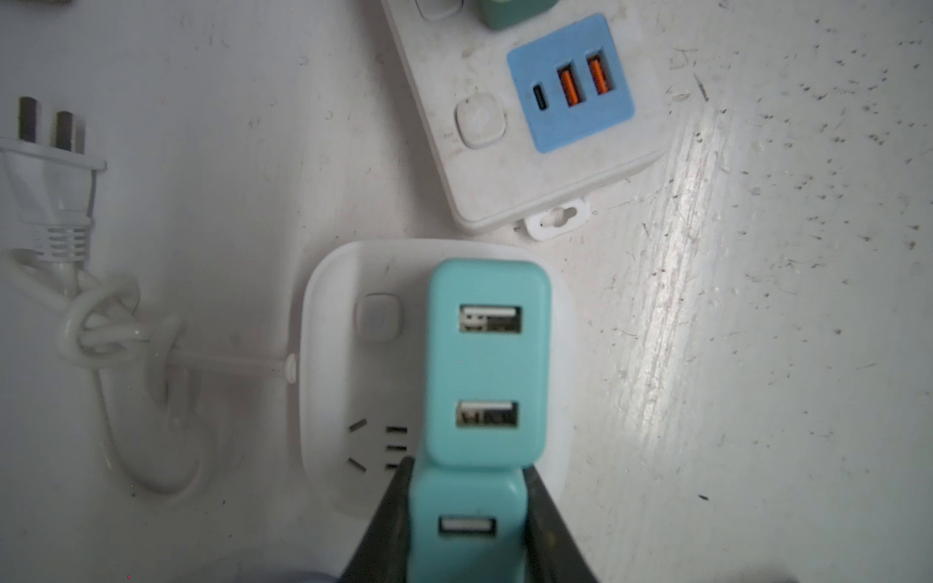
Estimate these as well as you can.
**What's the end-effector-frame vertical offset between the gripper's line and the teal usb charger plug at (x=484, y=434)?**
up: 3.3 centimeters

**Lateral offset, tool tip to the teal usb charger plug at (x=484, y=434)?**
right: 0.5 centimeters

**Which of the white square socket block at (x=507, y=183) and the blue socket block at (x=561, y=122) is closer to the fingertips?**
the white square socket block

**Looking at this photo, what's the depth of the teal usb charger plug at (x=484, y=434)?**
6.6 centimeters

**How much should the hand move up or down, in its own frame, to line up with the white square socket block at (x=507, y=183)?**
up: 6.7 centimeters

